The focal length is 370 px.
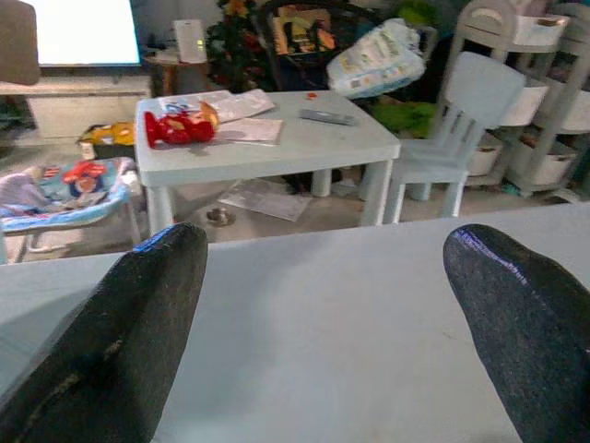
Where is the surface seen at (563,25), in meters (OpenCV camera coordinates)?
(0.852, -0.607, 1.198)

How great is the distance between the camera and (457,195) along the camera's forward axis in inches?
47.51

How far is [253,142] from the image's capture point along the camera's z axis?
0.924m

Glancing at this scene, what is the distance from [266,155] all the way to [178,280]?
819 millimetres

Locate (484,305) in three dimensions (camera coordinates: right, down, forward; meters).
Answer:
(0.043, 0.020, 0.085)

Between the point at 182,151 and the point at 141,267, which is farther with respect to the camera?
the point at 182,151

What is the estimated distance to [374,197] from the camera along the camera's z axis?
1.033 metres

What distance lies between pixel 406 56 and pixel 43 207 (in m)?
1.264

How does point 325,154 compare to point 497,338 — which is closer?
point 497,338

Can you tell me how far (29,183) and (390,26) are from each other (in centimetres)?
129.2

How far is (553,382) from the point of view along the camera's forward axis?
64mm

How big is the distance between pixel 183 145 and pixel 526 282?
901 mm

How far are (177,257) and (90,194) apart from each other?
124.3 centimetres

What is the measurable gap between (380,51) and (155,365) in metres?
1.472

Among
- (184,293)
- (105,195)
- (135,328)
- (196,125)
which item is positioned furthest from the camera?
(105,195)

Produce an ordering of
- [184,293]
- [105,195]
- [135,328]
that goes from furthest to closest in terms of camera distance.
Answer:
[105,195]
[184,293]
[135,328]

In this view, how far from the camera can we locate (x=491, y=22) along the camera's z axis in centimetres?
128.1

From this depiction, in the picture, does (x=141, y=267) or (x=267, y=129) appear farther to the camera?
(x=267, y=129)

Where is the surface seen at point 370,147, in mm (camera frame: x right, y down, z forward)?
(184, -171, 930)

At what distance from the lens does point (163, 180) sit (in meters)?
0.833

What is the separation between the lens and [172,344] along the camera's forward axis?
0.077 metres

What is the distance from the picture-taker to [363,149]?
3.036ft

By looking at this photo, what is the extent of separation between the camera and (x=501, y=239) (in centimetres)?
8.8
